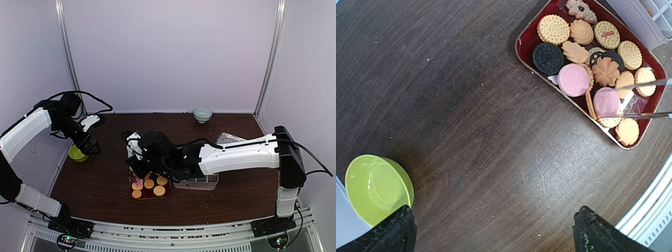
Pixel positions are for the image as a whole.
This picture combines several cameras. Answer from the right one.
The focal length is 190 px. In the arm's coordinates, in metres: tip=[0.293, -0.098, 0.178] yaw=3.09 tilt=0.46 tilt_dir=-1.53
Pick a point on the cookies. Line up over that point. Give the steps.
Cookies: pixel (574, 50)
Spot straight below the gripper: (500, 162)
Gap right in the image: about 0.102 m
Gap up in the image: about 0.152 m
Image right, in the arm's axes = (cos(yaw), sin(yaw)) = (cos(3.09), sin(3.09)) = (-0.999, 0.052)
Image up, in the arm's axes = (-sin(yaw), cos(yaw)) = (-0.052, -0.999)
Move = gap right * image right + gap up * image up = 0.102 * (-0.999, 0.052) + 0.152 * (-0.052, -0.999) = (-0.110, -0.147) m
Target = tip + move = (0.293, -0.098) + (-0.110, -0.147) = (0.183, -0.245) m
Length of the move = sqrt((-0.110)^2 + (-0.147)^2) = 0.184 m
Lined up before the move (within 0.02 m)? 0.184 >= 0.02, so no
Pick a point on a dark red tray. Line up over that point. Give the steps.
Dark red tray: pixel (523, 40)
Spot straight below the gripper: (500, 162)
Gap right in the image: about 0.031 m
Gap up in the image: about 0.167 m
Image right, in the arm's axes = (cos(yaw), sin(yaw)) = (cos(3.09), sin(3.09)) = (-0.999, 0.052)
Image up, in the arm's axes = (-sin(yaw), cos(yaw)) = (-0.052, -0.999)
Move = gap right * image right + gap up * image up = 0.031 * (-0.999, 0.052) + 0.167 * (-0.052, -0.999) = (-0.040, -0.165) m
Target = tip + move = (0.293, -0.098) + (-0.040, -0.165) = (0.253, -0.263) m
Length of the move = sqrt((-0.040)^2 + (-0.165)^2) = 0.170 m
Lined up before the move (within 0.02 m)? 0.170 >= 0.02, so no
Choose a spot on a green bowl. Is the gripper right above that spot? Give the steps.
Green bowl: pixel (377, 187)
Spot straight below the gripper: (500, 162)
Gap right in the image: about -0.191 m
Gap up in the image: about -0.048 m
Image right, in the arm's axes = (cos(yaw), sin(yaw)) = (cos(3.09), sin(3.09)) = (-0.999, 0.052)
Image up, in the arm's axes = (-sin(yaw), cos(yaw)) = (-0.052, -0.999)
Move = gap right * image right + gap up * image up = -0.191 * (-0.999, 0.052) + (-0.048) * (-0.052, -0.999) = (0.193, 0.038) m
Target = tip + move = (0.293, -0.098) + (0.193, 0.038) = (0.486, -0.060) m
Length of the move = sqrt(0.193^2 + 0.038^2) = 0.197 m
Lined up (within 0.02 m)? 0.197 >= 0.02, so no
